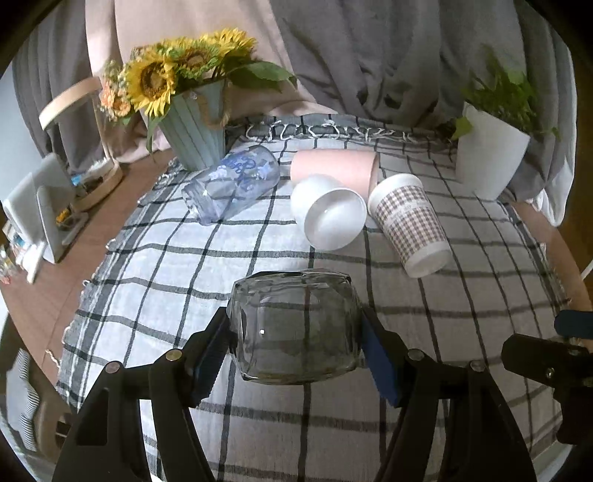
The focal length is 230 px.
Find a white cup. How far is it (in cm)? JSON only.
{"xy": [328, 211], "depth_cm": 20.7}
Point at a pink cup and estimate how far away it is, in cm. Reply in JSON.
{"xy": [355, 169], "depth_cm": 23.8}
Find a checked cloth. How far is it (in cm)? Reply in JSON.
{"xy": [163, 277], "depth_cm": 22.7}
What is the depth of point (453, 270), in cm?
21.1
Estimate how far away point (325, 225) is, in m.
0.215
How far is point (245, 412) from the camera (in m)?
0.140
